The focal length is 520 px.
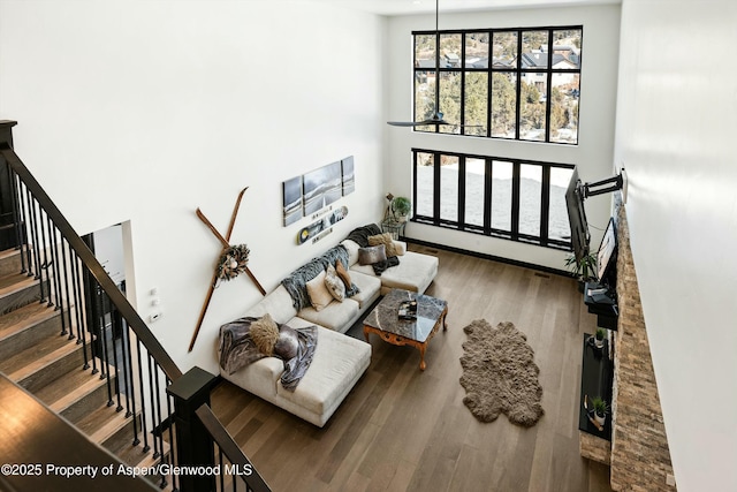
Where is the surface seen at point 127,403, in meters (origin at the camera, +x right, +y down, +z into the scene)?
(-1.51, 0.99, 3.29)

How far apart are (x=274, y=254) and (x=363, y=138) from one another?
3158mm

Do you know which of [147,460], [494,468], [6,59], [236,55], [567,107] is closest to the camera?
[147,460]

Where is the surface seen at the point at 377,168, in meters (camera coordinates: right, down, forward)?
(0.17, -1.48, 10.06)

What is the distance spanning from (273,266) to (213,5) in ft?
10.8

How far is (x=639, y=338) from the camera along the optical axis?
3932mm

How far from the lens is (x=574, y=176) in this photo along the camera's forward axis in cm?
482

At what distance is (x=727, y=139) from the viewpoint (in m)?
1.38

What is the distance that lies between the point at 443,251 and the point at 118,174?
672 cm

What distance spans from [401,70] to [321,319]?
5.10m

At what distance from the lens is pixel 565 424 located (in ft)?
18.7

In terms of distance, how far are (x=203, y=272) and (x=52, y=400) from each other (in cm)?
291

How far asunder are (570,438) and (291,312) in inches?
147

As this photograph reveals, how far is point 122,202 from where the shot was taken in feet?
16.1

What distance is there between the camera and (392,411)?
5.95m

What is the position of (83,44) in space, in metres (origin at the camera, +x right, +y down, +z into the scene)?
(-2.37, -1.68, 4.36)

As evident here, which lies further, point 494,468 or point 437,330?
point 437,330

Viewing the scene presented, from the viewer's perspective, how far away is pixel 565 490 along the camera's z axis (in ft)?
16.0

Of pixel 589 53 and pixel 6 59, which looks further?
pixel 589 53

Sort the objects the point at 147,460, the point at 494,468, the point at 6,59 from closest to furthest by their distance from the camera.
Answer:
the point at 147,460, the point at 6,59, the point at 494,468

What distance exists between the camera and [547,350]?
7016 mm

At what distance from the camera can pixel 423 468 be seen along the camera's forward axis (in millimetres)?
5141
